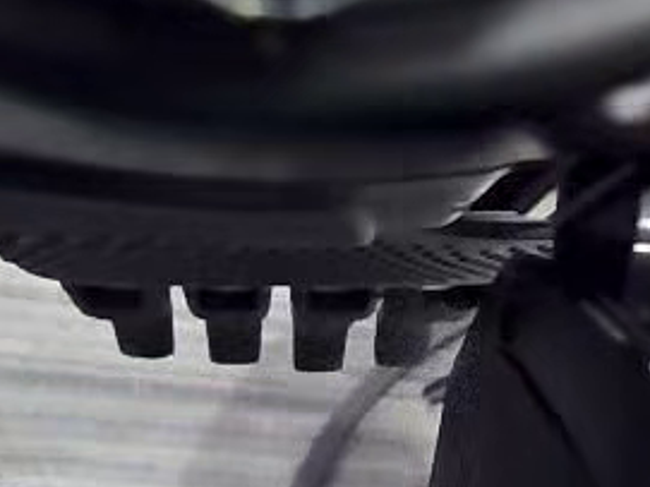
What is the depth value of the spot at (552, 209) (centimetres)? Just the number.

7

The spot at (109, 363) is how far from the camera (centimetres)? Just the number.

57

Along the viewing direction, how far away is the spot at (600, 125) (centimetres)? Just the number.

6

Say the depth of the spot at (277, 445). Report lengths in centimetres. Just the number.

58

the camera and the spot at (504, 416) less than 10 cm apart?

yes

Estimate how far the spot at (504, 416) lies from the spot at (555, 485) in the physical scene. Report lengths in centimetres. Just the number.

1

